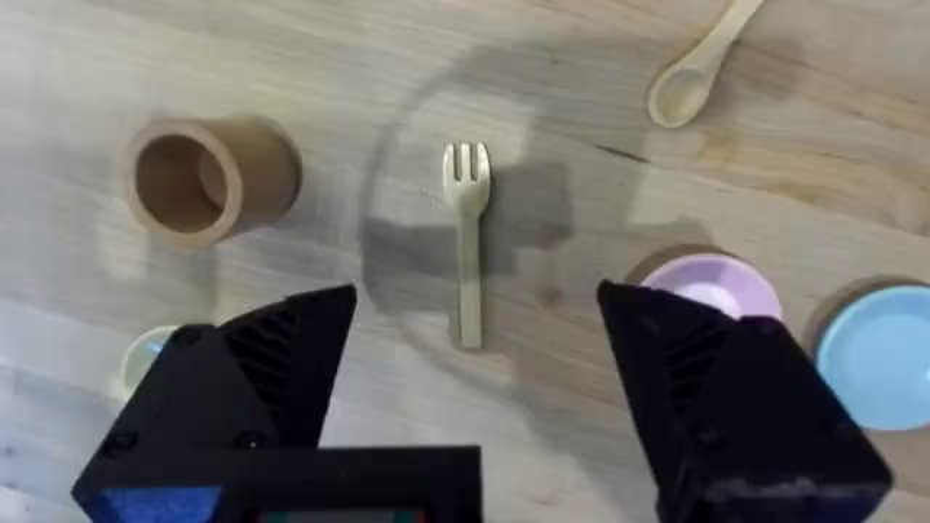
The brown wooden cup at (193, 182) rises 5.9 centimeters from the table.
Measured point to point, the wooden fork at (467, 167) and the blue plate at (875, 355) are 23.5 centimeters apart.
